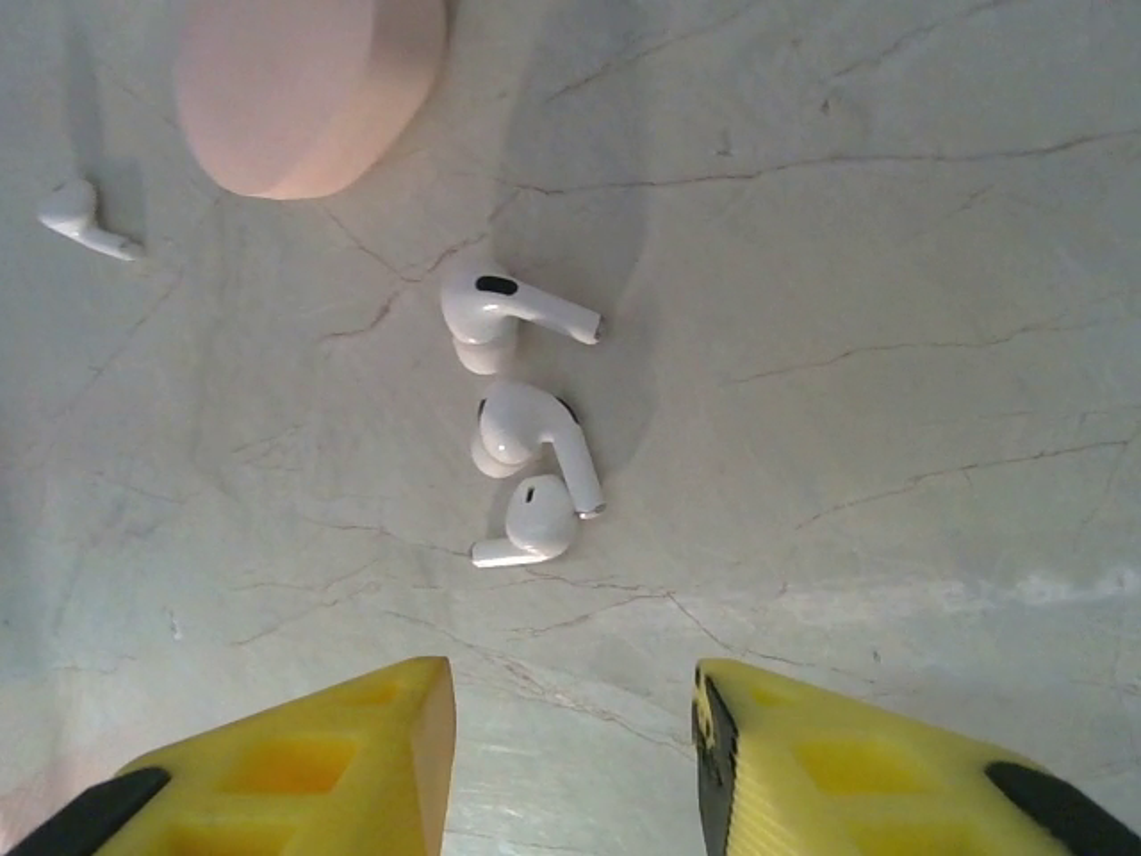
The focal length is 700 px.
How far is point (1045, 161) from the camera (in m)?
0.097
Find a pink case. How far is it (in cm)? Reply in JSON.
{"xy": [303, 90], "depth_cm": 12.3}
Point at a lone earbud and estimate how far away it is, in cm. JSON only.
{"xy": [81, 214], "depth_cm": 19.5}
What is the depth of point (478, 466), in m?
0.151
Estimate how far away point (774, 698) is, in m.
0.077
